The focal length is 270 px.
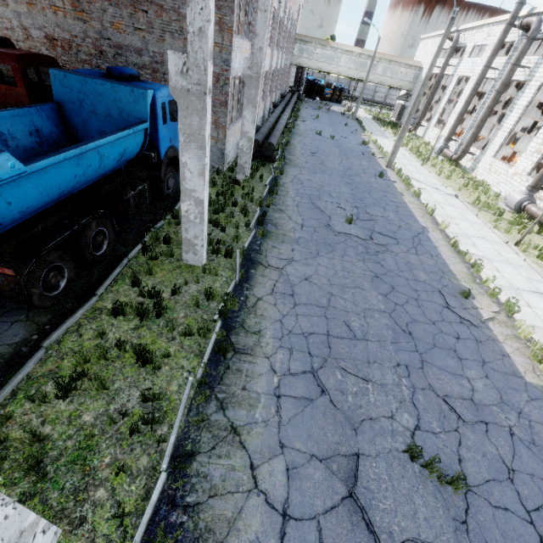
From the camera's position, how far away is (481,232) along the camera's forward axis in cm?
1394

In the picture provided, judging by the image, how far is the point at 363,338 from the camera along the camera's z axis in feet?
22.7

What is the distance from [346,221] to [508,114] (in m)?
20.7

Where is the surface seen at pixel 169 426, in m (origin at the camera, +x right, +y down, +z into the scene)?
(-1.73, 2.62, 4.60)

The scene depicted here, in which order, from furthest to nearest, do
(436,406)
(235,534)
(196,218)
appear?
(196,218) → (436,406) → (235,534)

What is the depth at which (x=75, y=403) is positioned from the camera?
15.2ft

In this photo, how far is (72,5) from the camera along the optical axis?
10.7 m

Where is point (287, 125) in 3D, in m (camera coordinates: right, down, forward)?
(1.48, -13.76, 25.53)

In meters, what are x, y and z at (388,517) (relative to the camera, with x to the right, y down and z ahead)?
(1.76, 3.71, 4.09)

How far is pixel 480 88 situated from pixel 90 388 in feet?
126

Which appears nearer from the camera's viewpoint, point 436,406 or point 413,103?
point 436,406

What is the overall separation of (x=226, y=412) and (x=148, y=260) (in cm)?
483

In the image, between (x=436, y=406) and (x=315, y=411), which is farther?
(x=436, y=406)

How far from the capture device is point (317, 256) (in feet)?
31.1

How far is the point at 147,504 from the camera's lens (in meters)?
3.80

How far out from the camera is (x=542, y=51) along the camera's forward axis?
31.4 metres

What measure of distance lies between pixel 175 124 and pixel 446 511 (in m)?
12.2

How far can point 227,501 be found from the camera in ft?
13.1

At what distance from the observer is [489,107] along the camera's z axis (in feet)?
72.2

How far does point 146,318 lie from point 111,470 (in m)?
2.91

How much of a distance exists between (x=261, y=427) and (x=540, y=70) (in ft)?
96.5

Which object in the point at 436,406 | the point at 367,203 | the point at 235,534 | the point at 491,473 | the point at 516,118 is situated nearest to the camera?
the point at 235,534

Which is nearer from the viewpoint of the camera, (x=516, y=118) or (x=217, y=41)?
(x=217, y=41)
